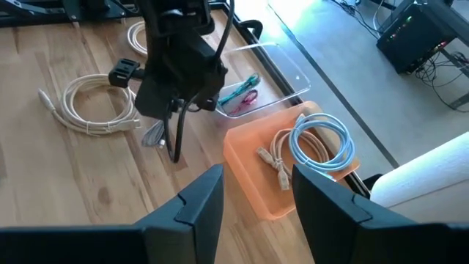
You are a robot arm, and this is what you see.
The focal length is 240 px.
| Euclidean distance to the orange tray located at x=251, y=136 from fingertips | 17.5 inches |
